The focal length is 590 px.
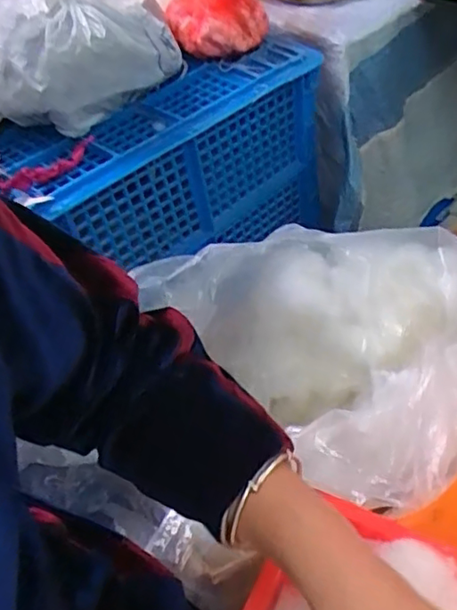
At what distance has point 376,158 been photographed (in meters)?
0.876

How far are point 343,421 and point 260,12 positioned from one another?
50.1cm

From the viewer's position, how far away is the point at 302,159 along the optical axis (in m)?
0.823

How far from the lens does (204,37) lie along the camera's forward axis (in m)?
0.698

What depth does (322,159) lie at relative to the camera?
85.3cm

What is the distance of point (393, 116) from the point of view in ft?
2.795

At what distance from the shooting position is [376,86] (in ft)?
2.643

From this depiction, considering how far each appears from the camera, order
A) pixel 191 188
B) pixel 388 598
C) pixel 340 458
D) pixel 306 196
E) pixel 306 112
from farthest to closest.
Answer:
pixel 306 196 → pixel 306 112 → pixel 191 188 → pixel 340 458 → pixel 388 598

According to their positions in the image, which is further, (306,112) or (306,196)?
(306,196)

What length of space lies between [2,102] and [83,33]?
115 mm

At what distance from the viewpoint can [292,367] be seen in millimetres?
758

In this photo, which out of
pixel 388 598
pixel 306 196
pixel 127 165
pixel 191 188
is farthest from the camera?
pixel 306 196

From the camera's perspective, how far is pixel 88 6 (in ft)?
1.997

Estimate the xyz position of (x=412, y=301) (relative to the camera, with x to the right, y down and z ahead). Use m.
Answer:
(0.210, -0.004, 0.659)

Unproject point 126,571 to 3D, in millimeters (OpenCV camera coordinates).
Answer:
(-78, 206, 476)

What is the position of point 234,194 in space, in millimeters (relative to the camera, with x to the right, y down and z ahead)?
(9, -142, 757)

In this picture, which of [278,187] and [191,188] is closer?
[191,188]

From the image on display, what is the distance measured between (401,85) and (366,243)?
1.045 ft

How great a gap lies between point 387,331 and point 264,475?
1.179ft

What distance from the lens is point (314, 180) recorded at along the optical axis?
0.867 meters

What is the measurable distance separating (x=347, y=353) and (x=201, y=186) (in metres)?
0.261

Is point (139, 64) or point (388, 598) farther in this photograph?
point (139, 64)

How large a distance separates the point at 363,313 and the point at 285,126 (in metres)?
0.268
